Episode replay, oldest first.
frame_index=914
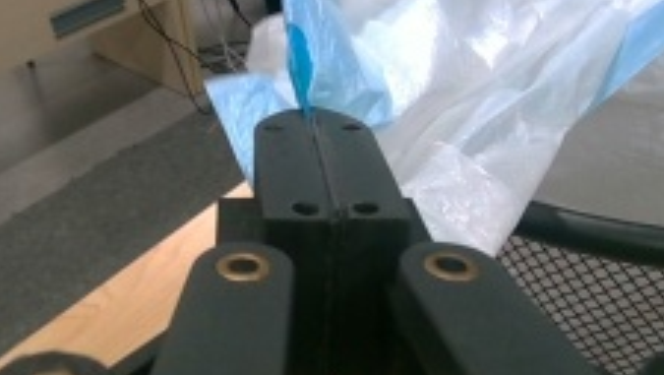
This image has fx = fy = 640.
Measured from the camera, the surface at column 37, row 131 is 1774 mm away.
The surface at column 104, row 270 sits 1336 mm from the camera.
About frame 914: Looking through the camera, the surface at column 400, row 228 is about 84 mm away.
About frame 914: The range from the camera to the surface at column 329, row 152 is 102 mm.
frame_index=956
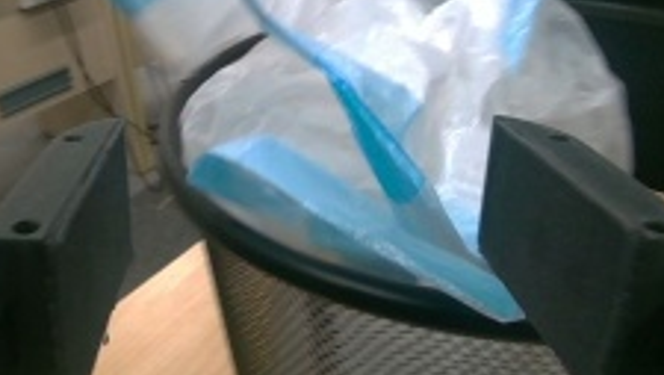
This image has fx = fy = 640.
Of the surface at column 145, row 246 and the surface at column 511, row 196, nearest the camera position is the surface at column 511, row 196.
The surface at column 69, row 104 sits 1952 mm from the camera.
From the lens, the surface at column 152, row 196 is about 1779 mm away.
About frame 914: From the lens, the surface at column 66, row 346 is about 457 mm away.
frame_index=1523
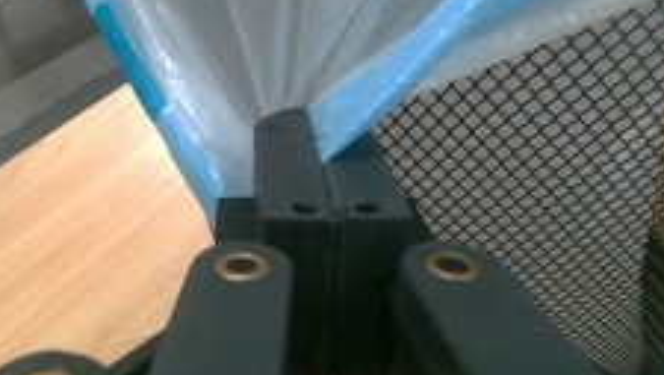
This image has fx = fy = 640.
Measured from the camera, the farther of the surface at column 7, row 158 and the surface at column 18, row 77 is the surface at column 18, row 77.
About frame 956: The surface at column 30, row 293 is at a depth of 74 mm.
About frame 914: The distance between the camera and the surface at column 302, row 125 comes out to 123 mm.
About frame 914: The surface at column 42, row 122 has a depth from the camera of 1811 mm.
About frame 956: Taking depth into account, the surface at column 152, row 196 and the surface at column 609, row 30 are 1602 mm apart.
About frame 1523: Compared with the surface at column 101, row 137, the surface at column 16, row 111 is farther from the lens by 1064 mm.
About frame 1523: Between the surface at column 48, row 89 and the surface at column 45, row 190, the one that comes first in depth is the surface at column 45, row 190.
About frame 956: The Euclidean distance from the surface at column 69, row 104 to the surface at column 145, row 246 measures 676 mm.
